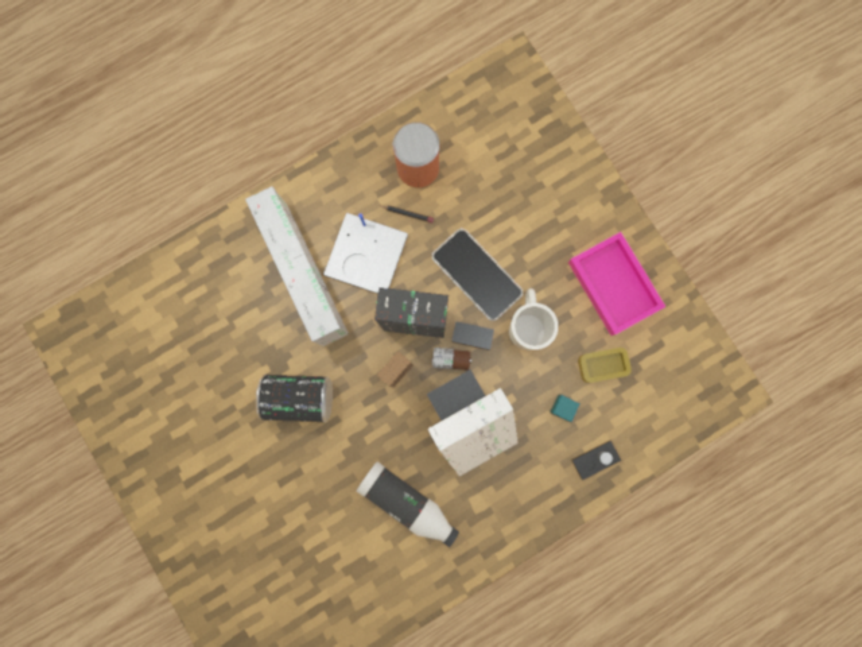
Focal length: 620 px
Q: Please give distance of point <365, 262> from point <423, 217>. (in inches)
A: 5.0
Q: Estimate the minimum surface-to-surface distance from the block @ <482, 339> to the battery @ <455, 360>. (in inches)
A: 0.3
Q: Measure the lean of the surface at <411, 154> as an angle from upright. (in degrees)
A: 89
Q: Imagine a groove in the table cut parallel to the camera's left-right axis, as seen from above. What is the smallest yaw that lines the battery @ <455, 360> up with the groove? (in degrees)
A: 6
